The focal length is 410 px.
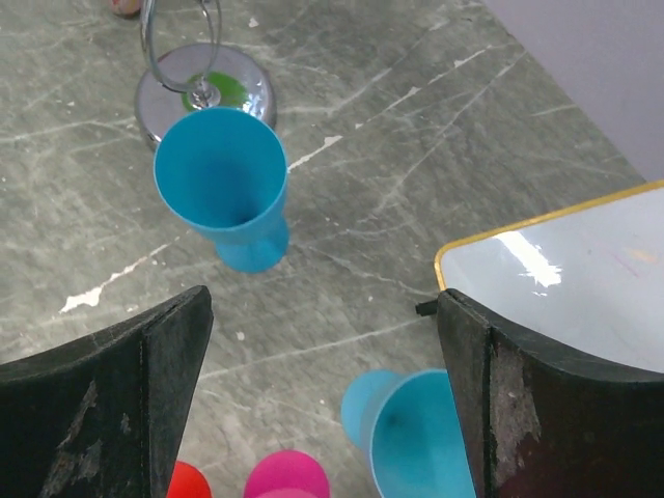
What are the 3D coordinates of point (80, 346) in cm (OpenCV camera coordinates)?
(-5.6, 2.1, 8.7)

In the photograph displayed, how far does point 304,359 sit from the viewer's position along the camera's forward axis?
0.39 meters

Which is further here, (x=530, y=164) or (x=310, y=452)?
(x=530, y=164)

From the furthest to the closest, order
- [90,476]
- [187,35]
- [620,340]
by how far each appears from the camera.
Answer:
[187,35], [620,340], [90,476]

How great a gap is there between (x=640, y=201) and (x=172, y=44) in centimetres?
49.5

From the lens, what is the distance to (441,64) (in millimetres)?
493

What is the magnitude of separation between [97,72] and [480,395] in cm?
50.8

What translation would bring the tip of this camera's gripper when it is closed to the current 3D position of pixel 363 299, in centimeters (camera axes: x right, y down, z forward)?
(2.7, 3.6, 25.9)

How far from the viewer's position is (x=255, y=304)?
15.60 inches

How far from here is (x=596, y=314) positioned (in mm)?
331

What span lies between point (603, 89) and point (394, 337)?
0.37 m

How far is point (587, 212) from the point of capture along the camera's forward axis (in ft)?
1.12

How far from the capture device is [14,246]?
38.7 cm

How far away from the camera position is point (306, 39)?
48.2cm

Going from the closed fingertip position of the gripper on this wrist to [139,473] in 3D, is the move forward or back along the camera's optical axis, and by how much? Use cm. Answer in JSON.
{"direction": "back", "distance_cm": 5.6}

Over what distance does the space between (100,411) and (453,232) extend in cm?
40.0

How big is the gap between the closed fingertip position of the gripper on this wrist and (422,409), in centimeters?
20.0

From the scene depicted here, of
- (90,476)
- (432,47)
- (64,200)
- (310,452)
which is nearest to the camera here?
(90,476)

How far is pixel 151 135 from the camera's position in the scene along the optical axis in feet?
1.35

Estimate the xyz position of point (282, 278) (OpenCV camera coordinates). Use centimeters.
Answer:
(-5.7, 3.2, 40.6)

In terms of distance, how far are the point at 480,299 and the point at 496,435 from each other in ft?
0.95

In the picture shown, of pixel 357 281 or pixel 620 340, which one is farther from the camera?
pixel 357 281

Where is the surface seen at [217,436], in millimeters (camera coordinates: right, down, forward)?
(-110, 170, 362)

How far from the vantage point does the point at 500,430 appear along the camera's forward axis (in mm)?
95

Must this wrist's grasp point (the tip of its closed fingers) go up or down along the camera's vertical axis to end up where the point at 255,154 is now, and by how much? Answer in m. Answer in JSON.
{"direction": "up", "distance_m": 0.084}

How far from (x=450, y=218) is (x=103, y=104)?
0.39 metres

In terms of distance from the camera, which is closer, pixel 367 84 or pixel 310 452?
pixel 310 452
